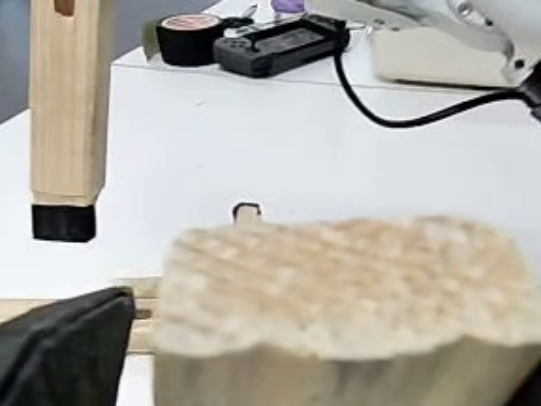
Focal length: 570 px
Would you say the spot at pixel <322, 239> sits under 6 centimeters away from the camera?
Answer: no
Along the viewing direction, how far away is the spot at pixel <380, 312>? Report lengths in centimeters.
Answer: 6.3
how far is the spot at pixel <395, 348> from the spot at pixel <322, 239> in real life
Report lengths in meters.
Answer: 0.019
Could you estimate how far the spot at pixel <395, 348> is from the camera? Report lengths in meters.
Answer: 0.059
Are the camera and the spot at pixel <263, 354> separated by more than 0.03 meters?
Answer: yes
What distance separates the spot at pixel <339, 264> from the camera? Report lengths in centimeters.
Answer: 7.0
